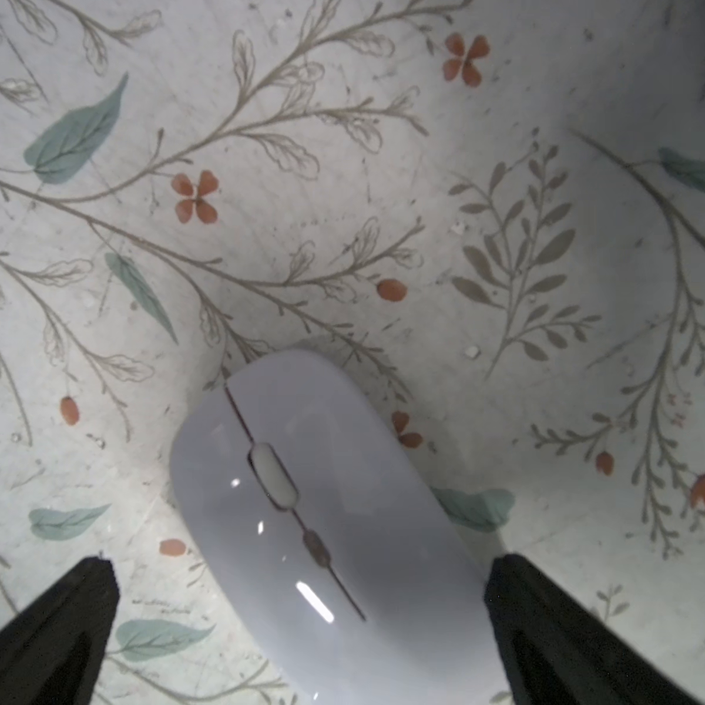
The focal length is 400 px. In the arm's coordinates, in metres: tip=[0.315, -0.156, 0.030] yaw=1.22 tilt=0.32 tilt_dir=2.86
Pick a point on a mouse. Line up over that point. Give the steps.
Mouse: at (349, 576)
Spot straight below the gripper: (296, 574)
Gap right in the image ≈ 0.012 m
Gap up in the image ≈ 0.001 m
Image right, in the arm's axes = (cos(yaw), sin(yaw)) = (cos(1.22), sin(1.22)) = (0.344, 0.939)
Image up, in the arm's axes = (-sin(yaw), cos(yaw)) = (-0.939, 0.344)
Move = gap right · image right + gap up · image up = 0.012 · (0.344, 0.939) + 0.001 · (-0.939, 0.344) = (0.003, 0.012) m
Target = tip + move = (0.315, -0.156) + (0.003, 0.012) = (0.318, -0.144) m
Distance to move = √(0.003² + 0.012²) = 0.012 m
Lined up already (within 0.02 m)? 0.012 < 0.02, so yes
